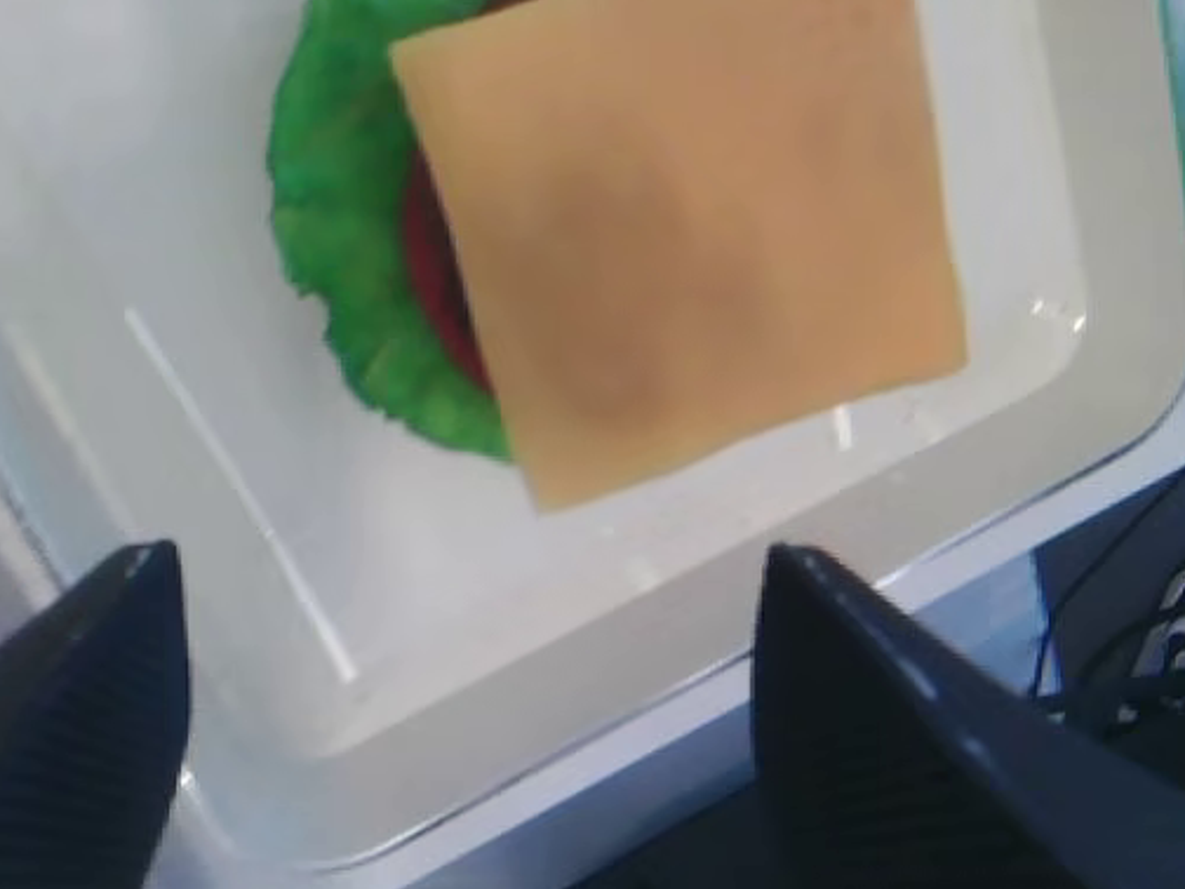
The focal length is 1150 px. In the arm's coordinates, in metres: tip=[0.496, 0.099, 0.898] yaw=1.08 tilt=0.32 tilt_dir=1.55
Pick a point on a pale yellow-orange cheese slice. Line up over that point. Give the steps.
Pale yellow-orange cheese slice: pixel (685, 151)
Going straight down, the gripper lands at: (301, 339)
Offset right in the picture ≈ 0.053 m
Offset up in the picture ≈ 0.040 m
Picture right, in the arm's axes = (cos(yaw), sin(yaw)) = (cos(1.08), sin(1.08)) = (0.471, 0.882)
Picture up, in the arm's axes = (-sin(yaw), cos(yaw)) = (-0.882, 0.471)
Move = offset right * picture right + offset up * picture up = 0.053 * (0.471, 0.882) + 0.040 * (-0.882, 0.471) = (-0.010, 0.066) m
Target = tip + move = (0.496, 0.099) + (-0.010, 0.066) = (0.486, 0.165) m
Length of the move = sqrt((-0.010)^2 + 0.066^2) = 0.067 m
Already lined up (within 0.02 m)? 0.067 >= 0.02, so no
